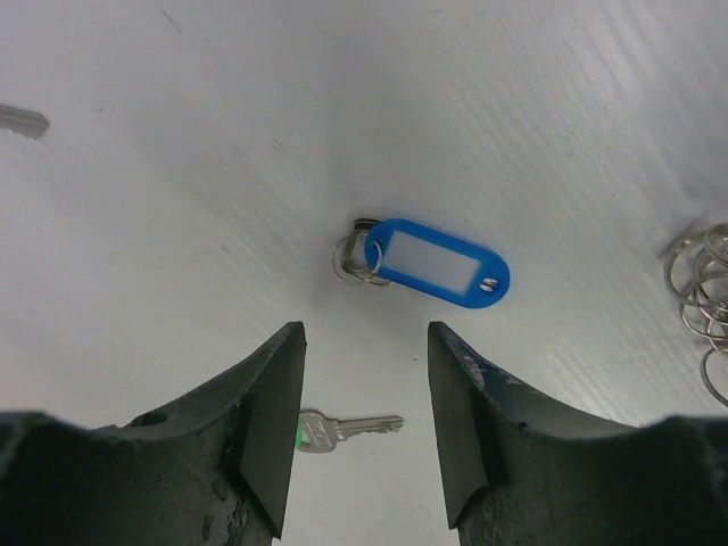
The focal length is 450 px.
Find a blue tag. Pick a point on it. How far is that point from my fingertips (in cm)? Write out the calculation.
Where the fingertips would meet: at (363, 329), depth ≈ 14.9 cm
Blue tag: at (418, 256), depth ≈ 14.5 cm
Forward = object depth - fingertip depth = 14.5 - 14.9 = -0.4 cm
Right of the fingertips ≈ 1.8 cm
Down from the fingertips ≈ -2.4 cm
Total distance = √(forward² + right² + down²) = √((-0.4)² + 1.8² + (-2.4)²) = 3.0 cm
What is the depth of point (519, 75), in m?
0.115
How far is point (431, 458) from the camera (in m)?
0.191
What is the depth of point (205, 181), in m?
0.145
